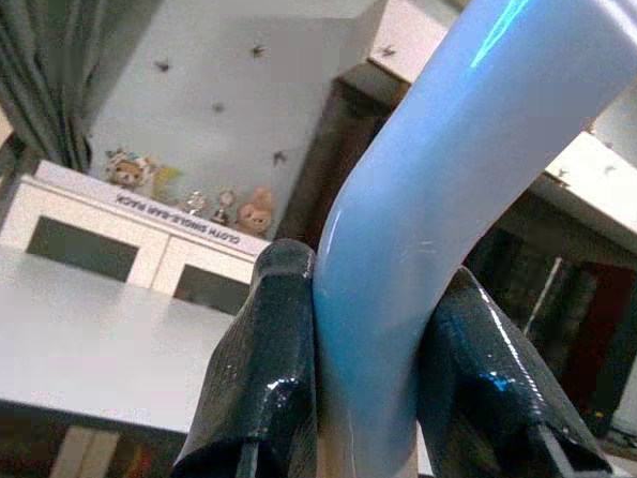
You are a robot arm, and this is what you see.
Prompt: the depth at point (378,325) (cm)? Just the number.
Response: 6.7

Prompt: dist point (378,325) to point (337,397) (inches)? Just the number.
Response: 0.6

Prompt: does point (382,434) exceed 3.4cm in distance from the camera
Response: yes

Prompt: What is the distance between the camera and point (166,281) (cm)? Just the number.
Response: 111.4

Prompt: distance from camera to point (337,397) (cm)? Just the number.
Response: 7.2

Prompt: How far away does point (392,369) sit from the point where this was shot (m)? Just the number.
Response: 0.071

